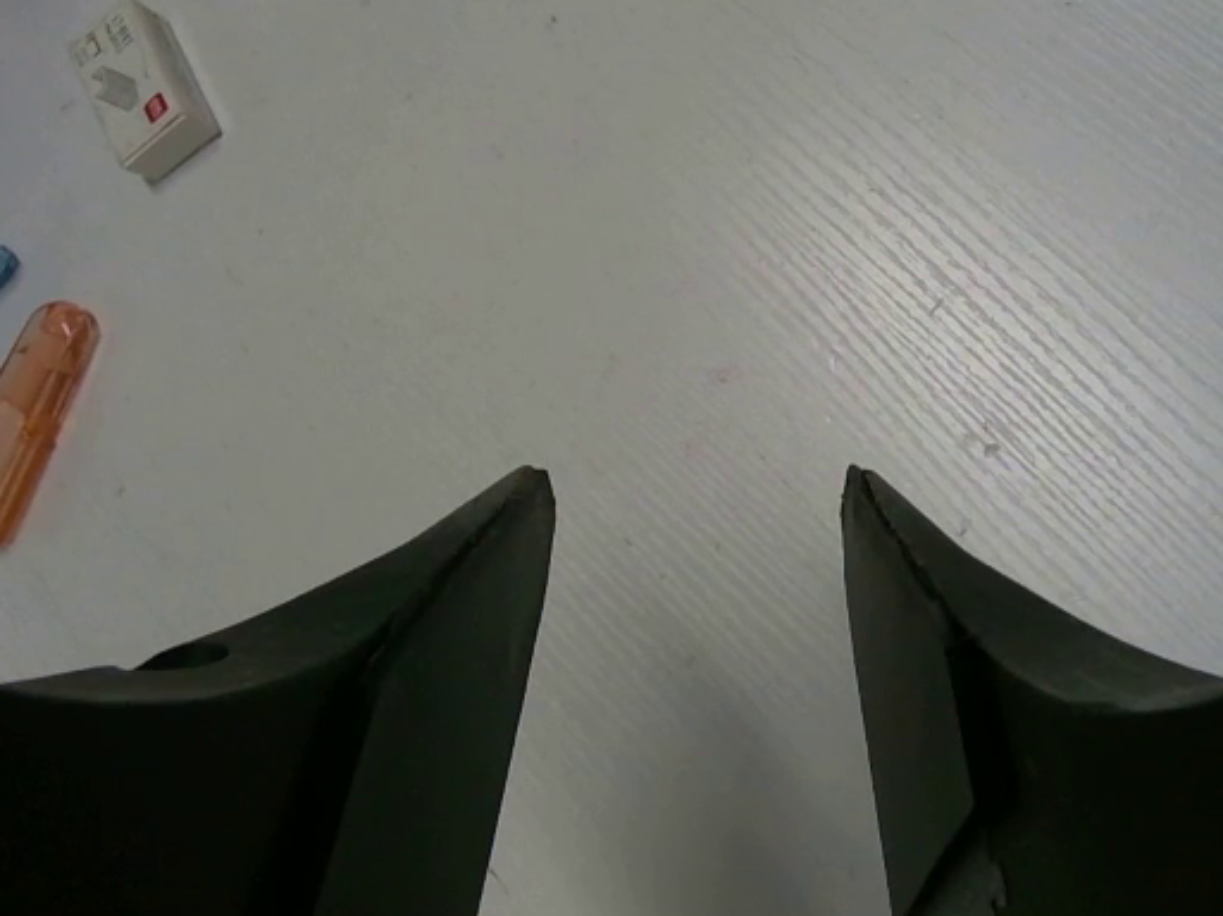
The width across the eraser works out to 0.035 meters.
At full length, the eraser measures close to 0.059 meters.
